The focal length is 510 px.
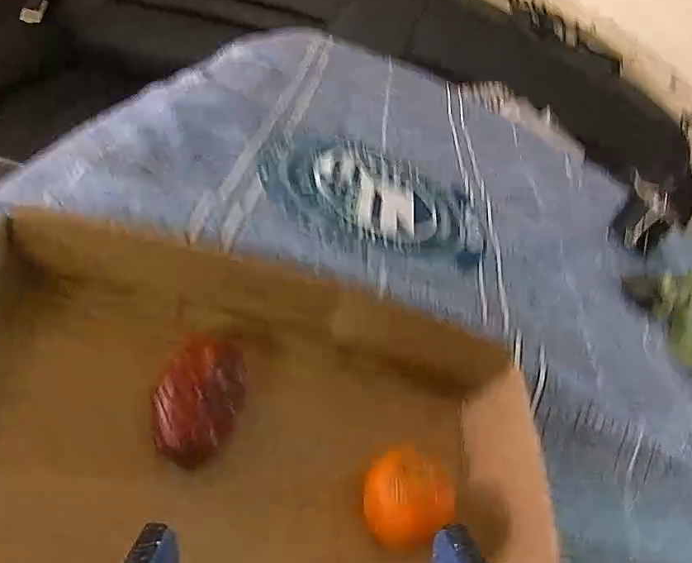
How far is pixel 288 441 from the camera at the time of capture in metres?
0.17

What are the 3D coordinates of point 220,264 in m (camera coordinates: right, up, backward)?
(-0.042, 0.007, -0.170)

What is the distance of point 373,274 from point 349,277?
16 millimetres

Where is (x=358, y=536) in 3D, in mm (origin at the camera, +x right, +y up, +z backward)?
(5, -81, -149)

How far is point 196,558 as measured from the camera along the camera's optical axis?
0.12 meters

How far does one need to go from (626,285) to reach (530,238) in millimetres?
95

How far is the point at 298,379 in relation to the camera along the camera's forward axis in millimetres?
187

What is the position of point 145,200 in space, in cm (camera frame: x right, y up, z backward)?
(-9.6, 4.3, -23.4)

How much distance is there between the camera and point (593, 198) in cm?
52.2

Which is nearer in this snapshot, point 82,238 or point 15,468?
point 15,468

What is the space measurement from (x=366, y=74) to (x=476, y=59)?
78.3 cm

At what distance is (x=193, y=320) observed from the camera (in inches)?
7.02

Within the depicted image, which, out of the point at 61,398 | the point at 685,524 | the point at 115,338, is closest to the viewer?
the point at 61,398

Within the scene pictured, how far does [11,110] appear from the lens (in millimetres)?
927

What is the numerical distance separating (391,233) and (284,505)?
0.608ft

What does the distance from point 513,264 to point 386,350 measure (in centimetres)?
17.4

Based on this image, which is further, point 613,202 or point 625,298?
point 613,202

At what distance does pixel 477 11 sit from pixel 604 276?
1.01m

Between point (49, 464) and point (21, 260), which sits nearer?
point (49, 464)

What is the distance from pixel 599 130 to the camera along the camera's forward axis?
1.17m

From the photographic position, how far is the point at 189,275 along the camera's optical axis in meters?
0.17

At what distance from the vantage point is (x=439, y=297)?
0.27 metres

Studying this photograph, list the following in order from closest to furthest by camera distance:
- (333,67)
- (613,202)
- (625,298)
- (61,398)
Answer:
(61,398) < (625,298) < (333,67) < (613,202)
